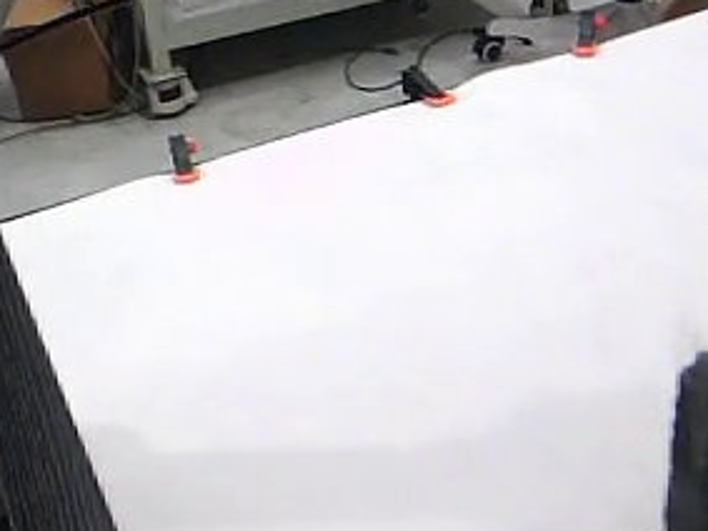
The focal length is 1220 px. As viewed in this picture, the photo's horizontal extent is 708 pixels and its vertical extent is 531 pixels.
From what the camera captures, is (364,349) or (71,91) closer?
(364,349)

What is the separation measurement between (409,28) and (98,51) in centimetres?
81.7

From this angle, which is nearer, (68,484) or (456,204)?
(68,484)

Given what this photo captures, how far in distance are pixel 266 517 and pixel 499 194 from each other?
0.316m

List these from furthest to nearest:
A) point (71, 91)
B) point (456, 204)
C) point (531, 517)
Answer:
point (71, 91)
point (456, 204)
point (531, 517)

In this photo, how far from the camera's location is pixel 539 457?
0.605 meters

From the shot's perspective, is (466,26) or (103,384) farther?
(466,26)

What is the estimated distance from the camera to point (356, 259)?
0.768 m

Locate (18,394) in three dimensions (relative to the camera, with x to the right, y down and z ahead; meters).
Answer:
(-0.180, 0.069, 0.672)

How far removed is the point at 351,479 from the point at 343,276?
17.6 centimetres

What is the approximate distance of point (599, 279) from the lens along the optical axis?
0.729 meters

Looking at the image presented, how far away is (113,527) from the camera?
0.581 meters

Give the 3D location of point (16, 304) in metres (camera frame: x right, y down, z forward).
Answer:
(-0.204, 0.024, 0.750)

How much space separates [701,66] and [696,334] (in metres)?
0.352

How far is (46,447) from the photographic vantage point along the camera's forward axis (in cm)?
63.3

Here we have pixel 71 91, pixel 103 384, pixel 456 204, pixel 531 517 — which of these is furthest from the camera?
pixel 71 91

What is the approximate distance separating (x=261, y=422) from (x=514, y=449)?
12.6cm

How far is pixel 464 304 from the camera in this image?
0.718 m

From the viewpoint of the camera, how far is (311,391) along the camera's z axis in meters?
0.662

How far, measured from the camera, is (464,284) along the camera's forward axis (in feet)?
2.415

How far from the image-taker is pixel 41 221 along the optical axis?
843mm

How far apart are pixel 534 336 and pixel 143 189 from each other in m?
0.318

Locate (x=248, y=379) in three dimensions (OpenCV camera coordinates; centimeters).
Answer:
(-5.6, 6.0, 67.5)
